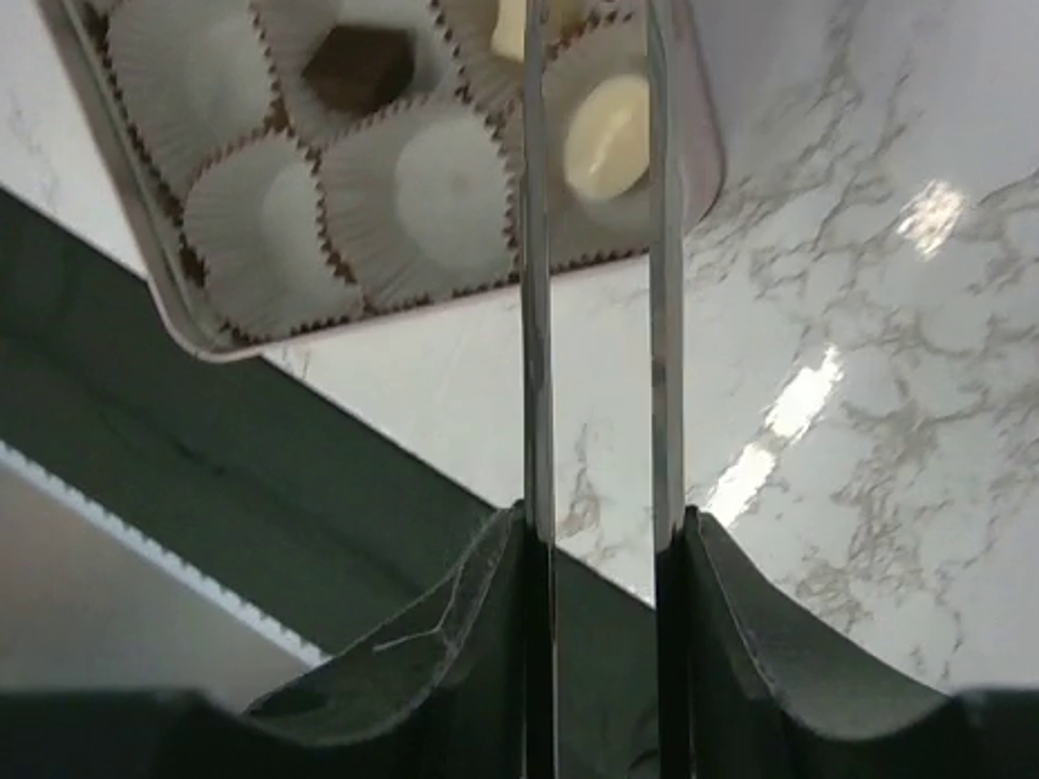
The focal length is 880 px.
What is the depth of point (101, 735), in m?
0.03
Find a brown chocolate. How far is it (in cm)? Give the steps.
Pixel: (361, 68)
Endpoints: (305, 70), (413, 70)
Apparent size = 413 - 305 = 108 px
Real size ~ 3.3 cm
Depth = focal length * real size / apparent size = 880 * 3.3 / 108 = 26.9 cm
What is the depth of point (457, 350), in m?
0.33
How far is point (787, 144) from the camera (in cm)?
27.1
